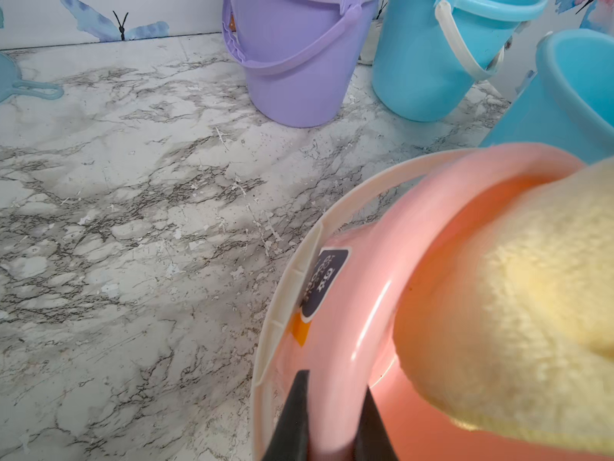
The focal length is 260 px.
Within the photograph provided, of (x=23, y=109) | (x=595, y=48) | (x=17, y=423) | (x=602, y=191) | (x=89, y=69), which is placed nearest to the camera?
(x=602, y=191)

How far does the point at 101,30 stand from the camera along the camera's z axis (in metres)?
0.454

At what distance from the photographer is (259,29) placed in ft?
0.958

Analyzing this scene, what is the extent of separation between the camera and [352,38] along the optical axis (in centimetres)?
30.1

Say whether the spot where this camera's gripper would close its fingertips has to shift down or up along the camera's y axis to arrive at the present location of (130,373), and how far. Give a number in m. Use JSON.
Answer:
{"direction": "down", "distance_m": 0.074}

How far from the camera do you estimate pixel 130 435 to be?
231 millimetres

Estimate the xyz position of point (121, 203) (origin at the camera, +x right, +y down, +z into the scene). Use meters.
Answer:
(-0.220, -0.030, 0.324)

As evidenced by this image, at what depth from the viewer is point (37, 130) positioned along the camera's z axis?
0.355 metres

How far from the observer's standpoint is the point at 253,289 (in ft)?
0.976

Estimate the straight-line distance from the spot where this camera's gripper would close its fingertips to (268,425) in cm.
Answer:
4.9

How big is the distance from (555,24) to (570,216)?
688mm

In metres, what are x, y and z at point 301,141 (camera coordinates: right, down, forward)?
(-0.007, -0.128, 0.404)

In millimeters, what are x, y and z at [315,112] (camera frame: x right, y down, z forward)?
(14, -165, 389)

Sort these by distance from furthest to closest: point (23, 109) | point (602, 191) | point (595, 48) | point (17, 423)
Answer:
1. point (23, 109)
2. point (595, 48)
3. point (17, 423)
4. point (602, 191)

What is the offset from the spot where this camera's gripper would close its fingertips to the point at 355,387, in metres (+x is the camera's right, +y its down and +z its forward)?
(0.005, -0.017, -0.034)

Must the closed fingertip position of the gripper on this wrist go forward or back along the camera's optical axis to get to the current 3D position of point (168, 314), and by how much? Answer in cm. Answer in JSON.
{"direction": "forward", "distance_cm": 18.3}

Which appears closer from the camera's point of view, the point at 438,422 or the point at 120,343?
the point at 438,422

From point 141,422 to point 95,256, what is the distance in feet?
0.546

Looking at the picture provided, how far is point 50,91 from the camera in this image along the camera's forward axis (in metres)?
0.384

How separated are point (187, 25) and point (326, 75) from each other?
341 millimetres

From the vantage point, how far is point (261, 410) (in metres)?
0.121

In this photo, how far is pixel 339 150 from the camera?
0.406 metres

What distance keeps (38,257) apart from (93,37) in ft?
1.212

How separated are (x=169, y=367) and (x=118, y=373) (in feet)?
0.143

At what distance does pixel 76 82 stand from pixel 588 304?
566 mm

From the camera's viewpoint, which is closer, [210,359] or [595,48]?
[210,359]

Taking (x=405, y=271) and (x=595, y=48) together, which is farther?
(x=595, y=48)
